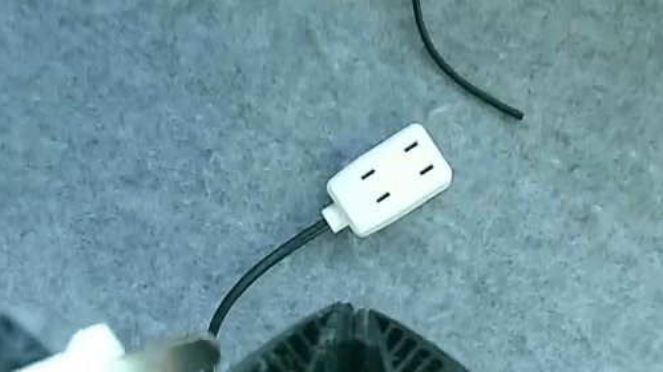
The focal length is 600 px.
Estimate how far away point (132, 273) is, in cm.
26.7
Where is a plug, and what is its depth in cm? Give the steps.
Position in the image: (404, 172)
Endpoints: (327, 220), (437, 150)
Size in the image = √((437 - 327)² + (220 - 150)²) = 130 px
True size ≈ 5.7 cm
Depth = focal length · true size / size in the image = 600 · 5.7 / 130 = 26.3 cm
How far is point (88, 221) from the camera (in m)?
0.269
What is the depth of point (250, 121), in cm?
27.6
